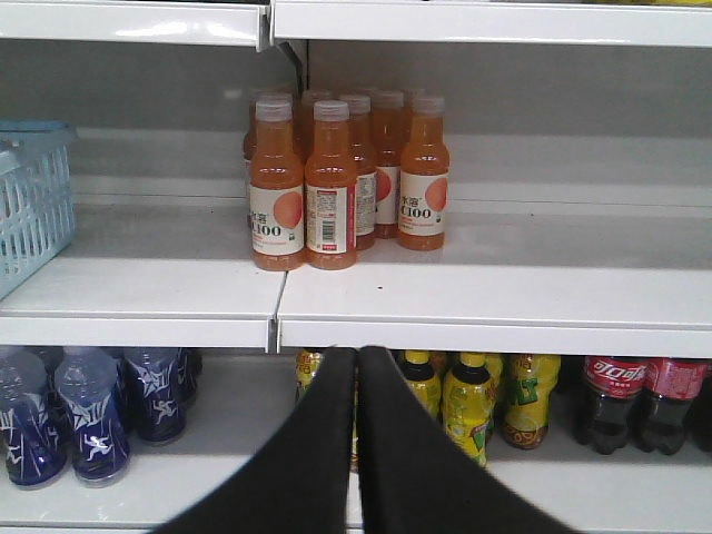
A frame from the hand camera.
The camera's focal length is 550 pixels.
The coke at (614, 398) and pixel (467, 28) are 57.3 cm apart.
Pixel (603, 224) lies at a distance from pixel (238, 361) of about 65.8 cm.
The camera is separated from the coke at (614, 398) by 77.3 cm.
